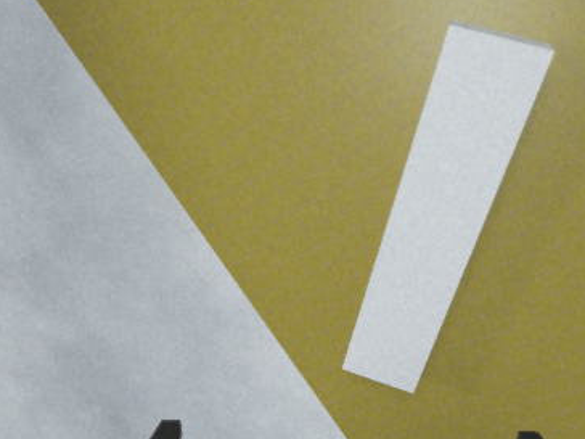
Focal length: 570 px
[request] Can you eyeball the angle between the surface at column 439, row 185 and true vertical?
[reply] Roughly 90 degrees.
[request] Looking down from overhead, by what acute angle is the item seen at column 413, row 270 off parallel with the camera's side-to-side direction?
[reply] Roughly 79 degrees.
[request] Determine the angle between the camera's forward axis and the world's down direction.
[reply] Roughly 31 degrees.
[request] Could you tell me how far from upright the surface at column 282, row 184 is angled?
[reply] Roughly 90 degrees.
